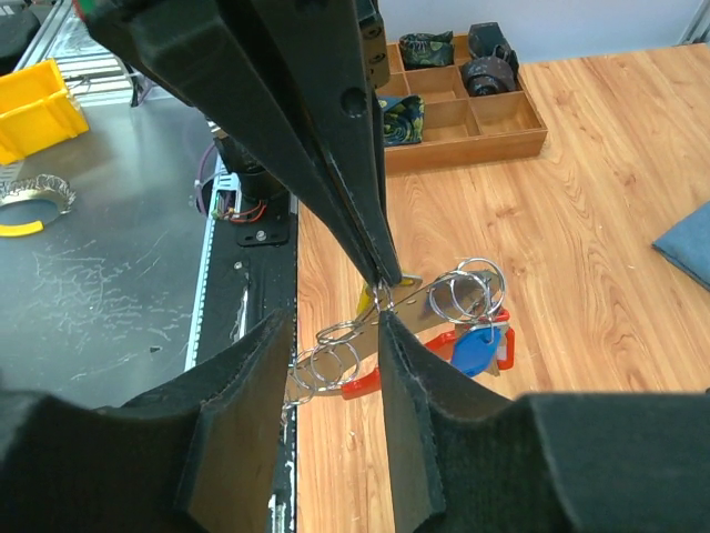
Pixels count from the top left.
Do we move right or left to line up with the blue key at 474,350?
Right
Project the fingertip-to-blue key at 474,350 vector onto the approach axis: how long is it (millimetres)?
12 mm
